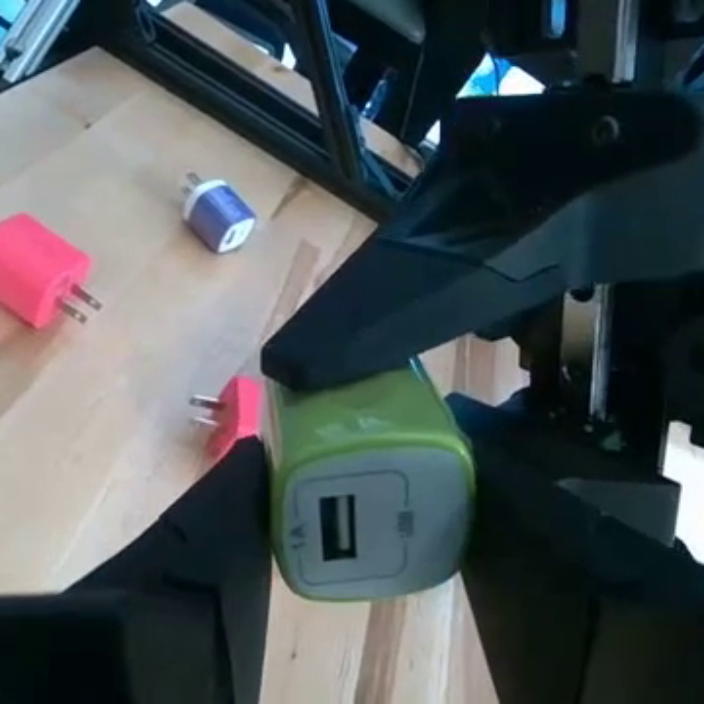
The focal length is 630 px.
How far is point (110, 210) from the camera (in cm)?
37.9
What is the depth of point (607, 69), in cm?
12.2
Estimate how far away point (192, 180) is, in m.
0.408
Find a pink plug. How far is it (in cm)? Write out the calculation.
Location: (28, 266)
Opposite edges: (12, 312), (62, 240)
Span in the image = sqrt((62 - 12)^2 + (312 - 240)^2) = 88 px
Physical span: about 4.0 cm
Distance from the camera = focal length * physical span / span in the image = 630 * 4.0 / 88 = 28.6 cm
